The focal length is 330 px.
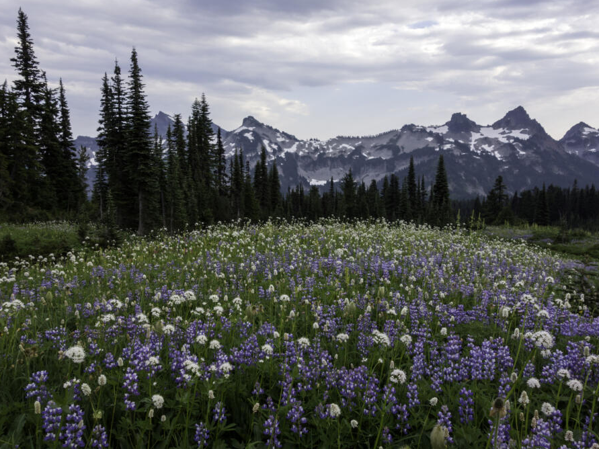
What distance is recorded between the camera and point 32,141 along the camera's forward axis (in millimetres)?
41131

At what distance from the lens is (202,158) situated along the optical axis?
212 ft

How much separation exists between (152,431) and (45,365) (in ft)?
6.23

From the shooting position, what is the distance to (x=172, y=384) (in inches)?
148

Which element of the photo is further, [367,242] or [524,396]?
[367,242]

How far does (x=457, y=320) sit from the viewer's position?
5622 mm

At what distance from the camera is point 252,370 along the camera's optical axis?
163 inches

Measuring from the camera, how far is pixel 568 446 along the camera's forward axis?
2870 millimetres

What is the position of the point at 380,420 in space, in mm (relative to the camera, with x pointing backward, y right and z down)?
(-3180, 799, 1913)

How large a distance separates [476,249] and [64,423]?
43.1 feet

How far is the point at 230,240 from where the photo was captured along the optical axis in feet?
43.2

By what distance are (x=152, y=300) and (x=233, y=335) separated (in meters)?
2.87

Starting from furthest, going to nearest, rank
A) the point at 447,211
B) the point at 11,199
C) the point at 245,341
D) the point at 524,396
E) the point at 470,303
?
the point at 447,211, the point at 11,199, the point at 470,303, the point at 245,341, the point at 524,396

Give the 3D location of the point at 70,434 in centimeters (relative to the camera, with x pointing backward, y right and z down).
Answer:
(-276, -187, 173)

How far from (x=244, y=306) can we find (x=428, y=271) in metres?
4.80

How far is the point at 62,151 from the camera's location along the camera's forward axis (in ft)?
159

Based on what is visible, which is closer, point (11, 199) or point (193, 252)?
point (193, 252)

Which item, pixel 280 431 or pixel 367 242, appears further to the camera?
pixel 367 242

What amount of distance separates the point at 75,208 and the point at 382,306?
55.5m

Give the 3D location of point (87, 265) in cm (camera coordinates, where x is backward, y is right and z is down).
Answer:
(-1009, -638, 123)

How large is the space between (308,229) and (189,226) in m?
39.5

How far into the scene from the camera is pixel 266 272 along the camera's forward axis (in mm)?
8304

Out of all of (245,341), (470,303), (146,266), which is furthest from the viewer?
(146,266)
